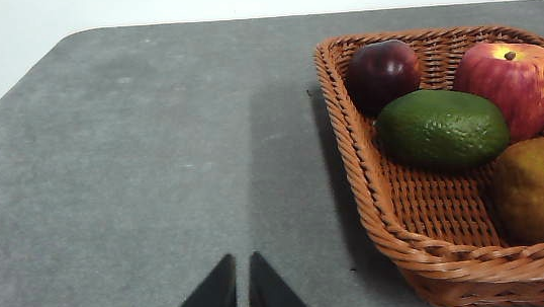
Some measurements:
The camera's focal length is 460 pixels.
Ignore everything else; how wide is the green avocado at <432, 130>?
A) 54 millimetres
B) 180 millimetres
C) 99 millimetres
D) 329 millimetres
A
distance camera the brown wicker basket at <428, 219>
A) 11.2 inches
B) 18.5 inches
A
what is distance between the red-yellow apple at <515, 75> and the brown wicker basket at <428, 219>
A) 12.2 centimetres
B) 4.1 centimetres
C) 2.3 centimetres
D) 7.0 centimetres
A
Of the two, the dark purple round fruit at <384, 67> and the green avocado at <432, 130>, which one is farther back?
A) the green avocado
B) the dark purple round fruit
B
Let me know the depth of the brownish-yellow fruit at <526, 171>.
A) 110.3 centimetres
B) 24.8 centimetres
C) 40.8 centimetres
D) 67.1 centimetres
B
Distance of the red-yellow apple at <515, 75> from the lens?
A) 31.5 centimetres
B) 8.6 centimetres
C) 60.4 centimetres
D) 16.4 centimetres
A
